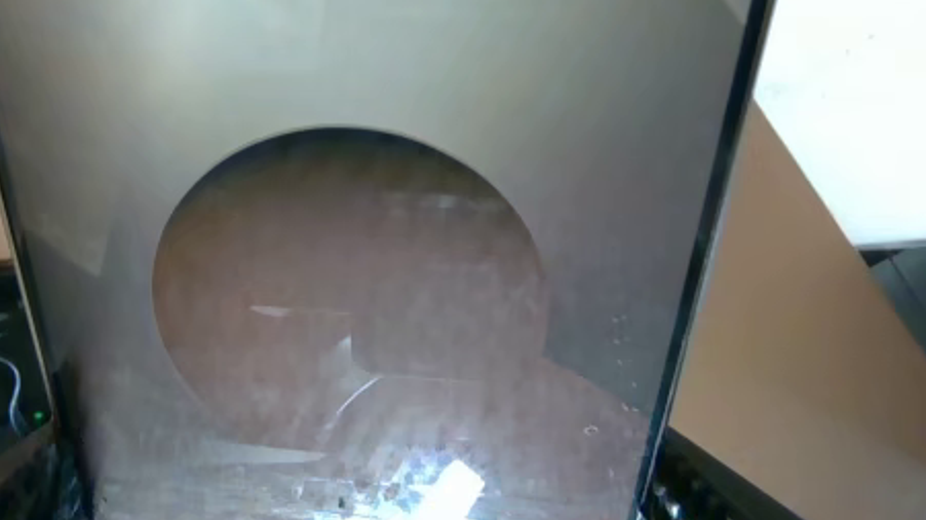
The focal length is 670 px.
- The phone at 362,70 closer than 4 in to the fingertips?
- yes
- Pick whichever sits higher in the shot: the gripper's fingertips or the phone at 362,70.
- the phone at 362,70
